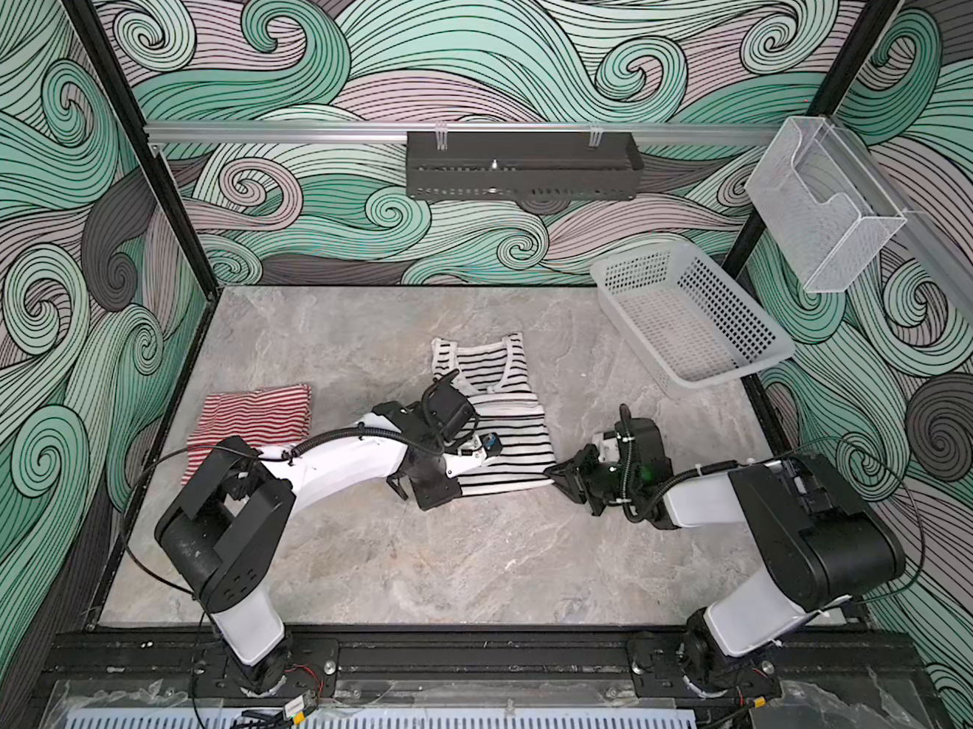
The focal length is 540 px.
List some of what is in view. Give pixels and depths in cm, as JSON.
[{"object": "white plastic laundry basket", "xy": [689, 325], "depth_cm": 115.7}, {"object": "white slotted cable duct", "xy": [189, 728], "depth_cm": 70.8}]
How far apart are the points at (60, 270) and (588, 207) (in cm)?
94.3
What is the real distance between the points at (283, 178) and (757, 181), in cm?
90.5
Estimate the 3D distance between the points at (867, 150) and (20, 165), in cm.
124.6
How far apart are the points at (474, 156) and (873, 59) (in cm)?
64.2
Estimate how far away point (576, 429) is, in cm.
100.0
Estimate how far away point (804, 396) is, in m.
1.004
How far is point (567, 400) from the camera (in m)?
1.039
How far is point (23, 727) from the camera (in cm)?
71.4
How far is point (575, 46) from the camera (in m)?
0.869
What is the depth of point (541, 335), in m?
1.157
